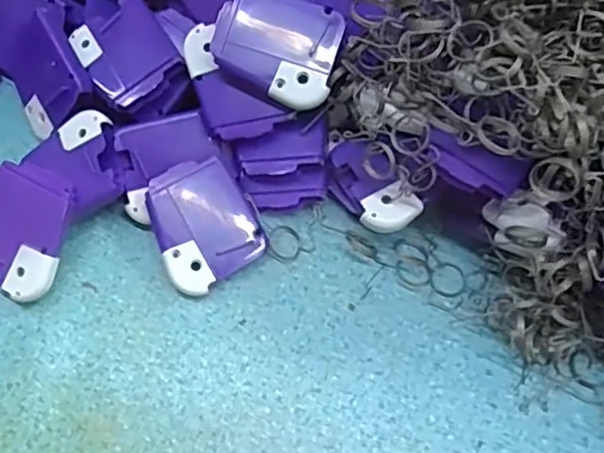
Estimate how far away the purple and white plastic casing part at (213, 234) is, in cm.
32.2
